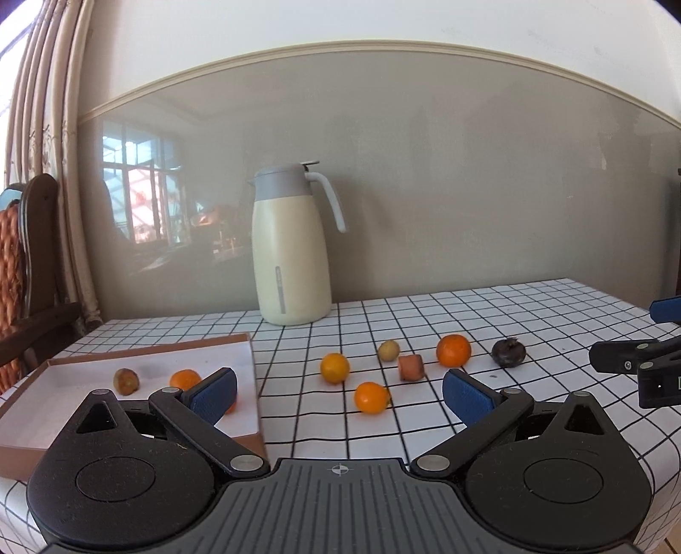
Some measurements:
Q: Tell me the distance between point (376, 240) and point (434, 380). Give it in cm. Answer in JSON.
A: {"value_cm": 38.1}
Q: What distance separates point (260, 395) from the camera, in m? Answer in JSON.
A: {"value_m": 0.343}
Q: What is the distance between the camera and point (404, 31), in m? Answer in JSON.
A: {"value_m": 0.542}
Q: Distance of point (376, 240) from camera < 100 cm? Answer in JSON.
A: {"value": true}
